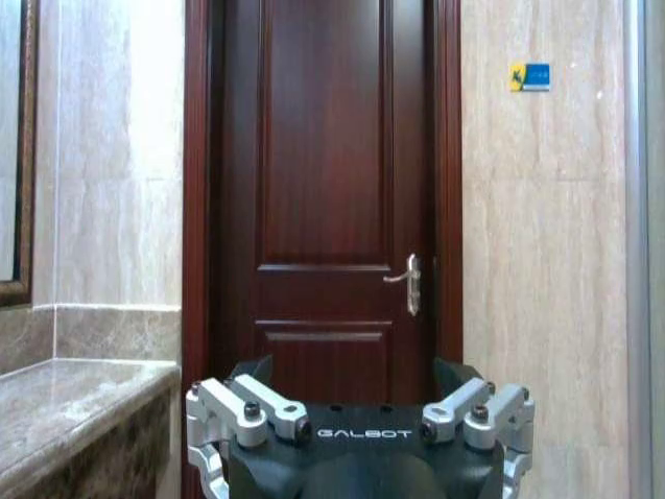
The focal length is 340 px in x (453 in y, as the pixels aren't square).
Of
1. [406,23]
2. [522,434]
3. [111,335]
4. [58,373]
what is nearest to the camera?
[522,434]

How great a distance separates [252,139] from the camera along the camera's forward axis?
3.650ft

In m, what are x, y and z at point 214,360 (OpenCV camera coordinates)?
(-0.365, 0.259, 1.045)

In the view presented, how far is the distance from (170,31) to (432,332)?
3.487ft

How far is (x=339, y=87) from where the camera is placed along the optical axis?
43.87 inches

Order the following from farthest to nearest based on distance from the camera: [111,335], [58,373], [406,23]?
[406,23] → [111,335] → [58,373]

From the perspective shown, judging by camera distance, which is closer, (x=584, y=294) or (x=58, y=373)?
(x=58, y=373)

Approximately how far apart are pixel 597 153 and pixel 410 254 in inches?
23.45

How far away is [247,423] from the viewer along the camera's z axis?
123mm

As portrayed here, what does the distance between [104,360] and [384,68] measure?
42.71 inches

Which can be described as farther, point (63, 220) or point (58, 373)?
point (63, 220)

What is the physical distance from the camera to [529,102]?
1001mm

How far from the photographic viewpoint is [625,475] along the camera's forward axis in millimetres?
944

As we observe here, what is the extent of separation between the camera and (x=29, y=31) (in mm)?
957

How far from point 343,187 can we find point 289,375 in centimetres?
48.8

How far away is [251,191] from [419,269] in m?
0.577

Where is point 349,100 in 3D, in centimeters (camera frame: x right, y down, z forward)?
(5.7, -36.8, 111.2)

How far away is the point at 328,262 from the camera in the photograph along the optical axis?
1.091m

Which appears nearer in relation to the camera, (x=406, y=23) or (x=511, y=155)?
(x=511, y=155)

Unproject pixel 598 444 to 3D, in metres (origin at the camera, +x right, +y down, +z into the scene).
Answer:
(0.773, 0.424, 0.953)

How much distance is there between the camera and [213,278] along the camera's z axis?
1.043 m

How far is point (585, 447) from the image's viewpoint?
95.4cm

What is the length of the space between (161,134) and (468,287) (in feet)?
3.225
